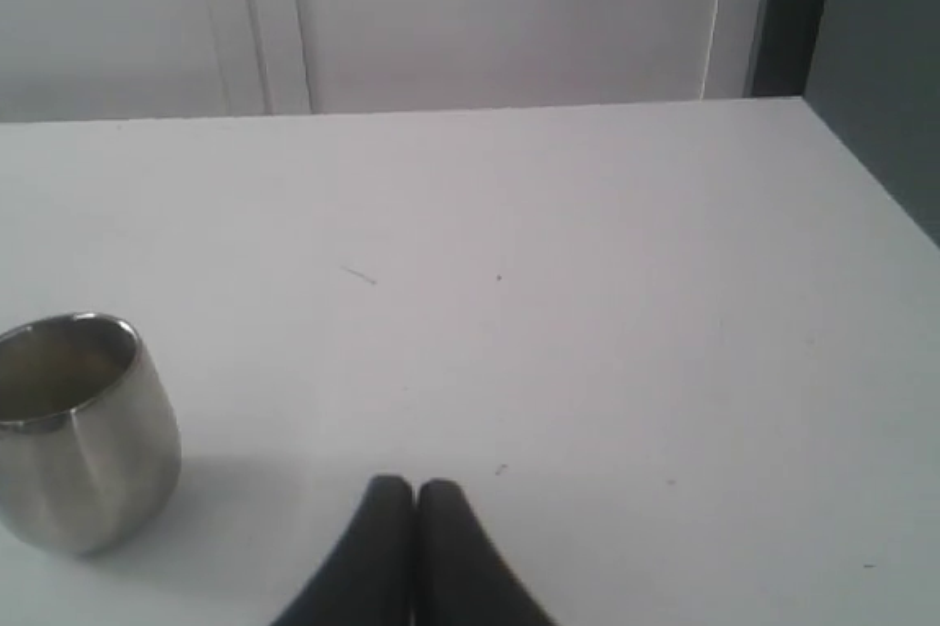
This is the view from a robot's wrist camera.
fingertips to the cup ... 207 millimeters
